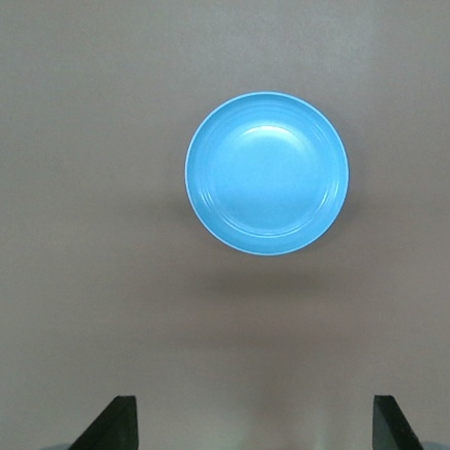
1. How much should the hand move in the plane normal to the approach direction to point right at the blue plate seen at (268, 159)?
The gripper should go 6 millimeters to the left and 148 millimeters up.
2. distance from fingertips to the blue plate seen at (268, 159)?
About 377 millimeters straight-line.
